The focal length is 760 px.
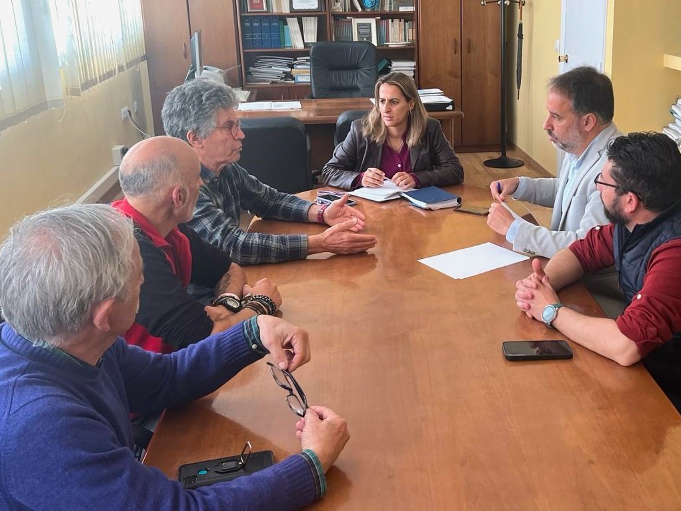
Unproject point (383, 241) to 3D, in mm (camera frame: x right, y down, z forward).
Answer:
(139, -47, 2462)

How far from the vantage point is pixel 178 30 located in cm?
648

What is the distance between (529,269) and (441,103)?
8.22 feet

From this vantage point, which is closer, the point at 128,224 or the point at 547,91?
the point at 128,224

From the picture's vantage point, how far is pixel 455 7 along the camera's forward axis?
6675mm

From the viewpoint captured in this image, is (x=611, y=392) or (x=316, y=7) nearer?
(x=611, y=392)

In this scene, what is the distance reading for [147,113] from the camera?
6.58 meters

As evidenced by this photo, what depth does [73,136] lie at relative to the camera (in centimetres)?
438

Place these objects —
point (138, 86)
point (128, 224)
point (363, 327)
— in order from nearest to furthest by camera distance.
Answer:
point (128, 224) < point (363, 327) < point (138, 86)

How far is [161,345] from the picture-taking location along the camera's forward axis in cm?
173

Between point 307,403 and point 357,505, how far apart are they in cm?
31

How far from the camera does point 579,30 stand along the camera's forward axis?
5.10 meters

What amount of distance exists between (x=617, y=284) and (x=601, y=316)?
663 millimetres

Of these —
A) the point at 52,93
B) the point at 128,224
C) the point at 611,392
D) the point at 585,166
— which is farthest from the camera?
the point at 52,93

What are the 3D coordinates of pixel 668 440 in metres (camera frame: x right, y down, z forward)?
(0.56, 0.31, 1.27)

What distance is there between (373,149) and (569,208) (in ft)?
3.55

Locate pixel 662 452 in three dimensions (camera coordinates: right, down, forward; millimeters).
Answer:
(531, 325, 1236)

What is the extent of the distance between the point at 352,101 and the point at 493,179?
1.58 metres

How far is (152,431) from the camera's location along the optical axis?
1.69 meters

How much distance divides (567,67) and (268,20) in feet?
8.69

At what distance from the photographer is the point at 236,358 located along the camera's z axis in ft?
4.84

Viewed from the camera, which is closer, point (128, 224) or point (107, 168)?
point (128, 224)

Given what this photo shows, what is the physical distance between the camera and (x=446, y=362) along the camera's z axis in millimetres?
1588
